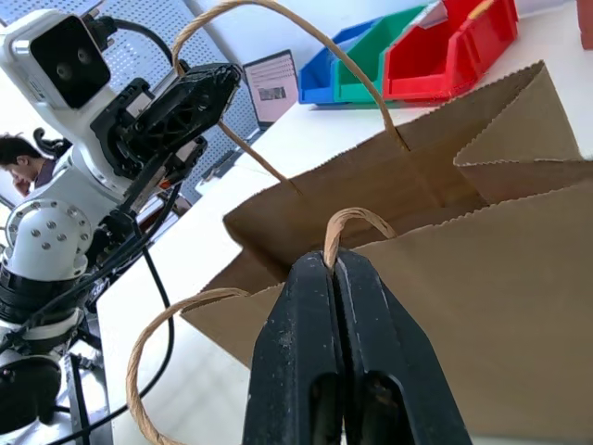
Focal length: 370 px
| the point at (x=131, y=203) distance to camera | 205 mm |
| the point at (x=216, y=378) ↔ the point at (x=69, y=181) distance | 234 mm |
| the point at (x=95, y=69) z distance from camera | 209 mm |
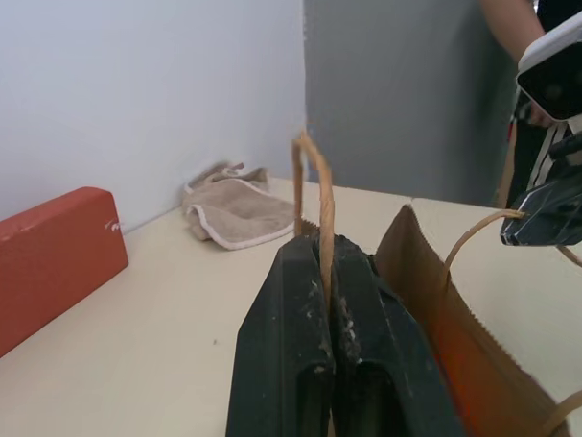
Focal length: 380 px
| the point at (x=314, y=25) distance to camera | 916 mm |
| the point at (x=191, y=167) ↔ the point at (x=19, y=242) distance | 359 mm |
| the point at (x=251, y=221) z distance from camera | 604 mm |
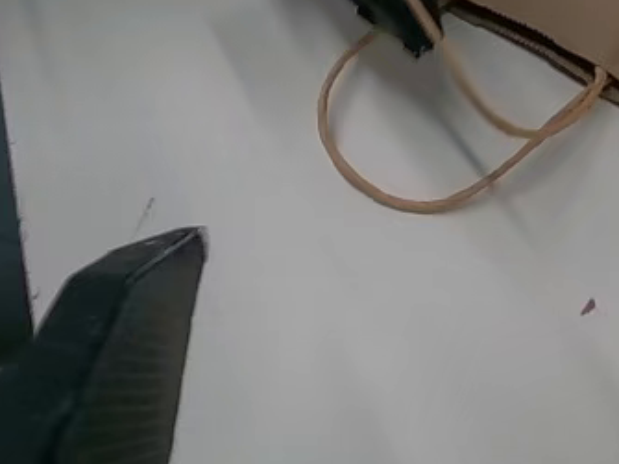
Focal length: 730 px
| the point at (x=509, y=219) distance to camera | 240 mm |
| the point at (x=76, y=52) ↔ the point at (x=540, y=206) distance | 193 mm |
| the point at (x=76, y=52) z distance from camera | 298 mm |
